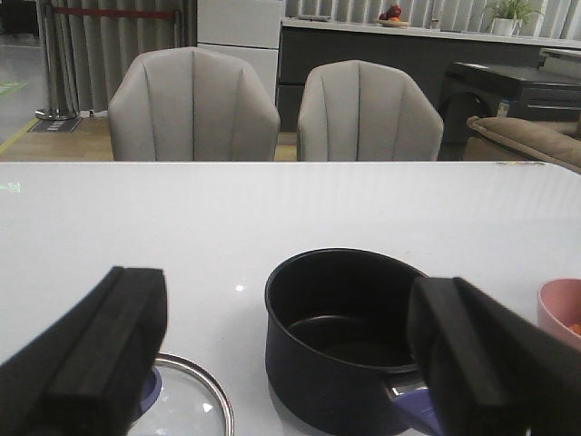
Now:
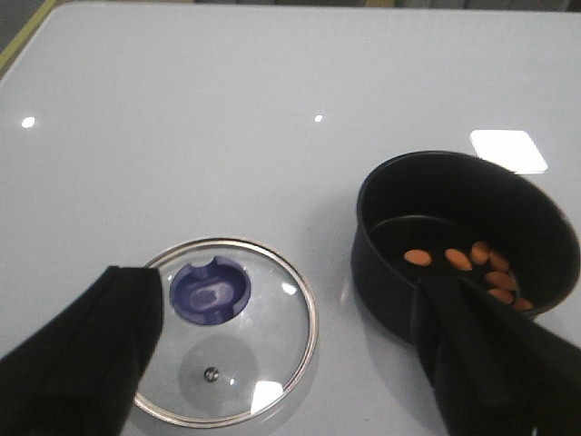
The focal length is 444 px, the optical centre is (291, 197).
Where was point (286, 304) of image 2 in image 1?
[200, 412]
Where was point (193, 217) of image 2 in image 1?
hidden
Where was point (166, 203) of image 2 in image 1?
hidden
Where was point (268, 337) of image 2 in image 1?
out of view
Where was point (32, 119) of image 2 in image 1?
out of view
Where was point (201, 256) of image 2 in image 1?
hidden
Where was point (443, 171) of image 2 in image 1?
[341, 267]
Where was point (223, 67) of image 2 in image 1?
[141, 208]
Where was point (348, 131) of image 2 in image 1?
[259, 253]
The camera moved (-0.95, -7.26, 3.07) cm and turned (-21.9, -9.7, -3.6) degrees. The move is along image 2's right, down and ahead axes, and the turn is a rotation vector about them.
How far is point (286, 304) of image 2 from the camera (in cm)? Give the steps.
Match in image 1: (200, 412)
Lens distortion: small
Corrected for the turn = (200, 412) rotated by (21.9, 9.7, 3.6) degrees = (275, 222)
Disparity in y = 222 − 304 = -82 px
Pixels from centre = 222 − 197 = 25 px
Depth = (focal length × move down − pixels from centre × move ahead) / disparity = (444 × (-7.26) − 25 × 3.07) / (-82) = (-3223.44 − 76.75) / (-82) = -3300.19 / (-82) = 40.2 cm
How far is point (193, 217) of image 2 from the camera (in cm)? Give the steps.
Match in image 1: hidden, so can't triangulate
Depth by eye ≈ 45.9 cm
